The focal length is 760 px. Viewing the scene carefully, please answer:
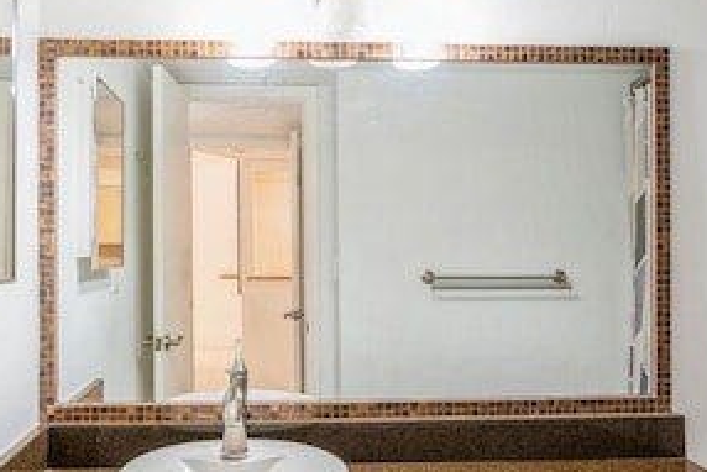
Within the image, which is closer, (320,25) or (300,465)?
(300,465)

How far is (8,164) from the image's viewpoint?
1408mm

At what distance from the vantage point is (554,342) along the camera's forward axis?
1.89 m

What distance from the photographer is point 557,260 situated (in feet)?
6.25

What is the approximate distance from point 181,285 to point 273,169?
35cm

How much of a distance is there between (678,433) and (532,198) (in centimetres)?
67

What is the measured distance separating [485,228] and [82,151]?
985 millimetres

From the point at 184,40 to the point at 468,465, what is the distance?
3.96 feet

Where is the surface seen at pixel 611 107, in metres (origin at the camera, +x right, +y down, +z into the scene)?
(0.63, -0.31, 1.93)

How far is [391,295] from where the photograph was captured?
1.85 meters

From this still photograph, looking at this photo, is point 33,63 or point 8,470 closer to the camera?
point 8,470

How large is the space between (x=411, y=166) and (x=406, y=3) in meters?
0.40

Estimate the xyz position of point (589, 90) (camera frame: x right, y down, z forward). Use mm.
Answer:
(574, -356, 1921)

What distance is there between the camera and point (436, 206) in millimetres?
1866

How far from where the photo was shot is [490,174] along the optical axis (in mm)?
1881

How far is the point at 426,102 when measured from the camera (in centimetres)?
186

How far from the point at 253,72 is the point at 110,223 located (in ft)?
1.62

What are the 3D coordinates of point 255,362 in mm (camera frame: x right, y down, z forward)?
(-237, 303, 1799)

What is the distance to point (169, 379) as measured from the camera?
5.83 feet

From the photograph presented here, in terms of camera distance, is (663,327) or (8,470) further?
(663,327)

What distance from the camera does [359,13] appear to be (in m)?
1.74
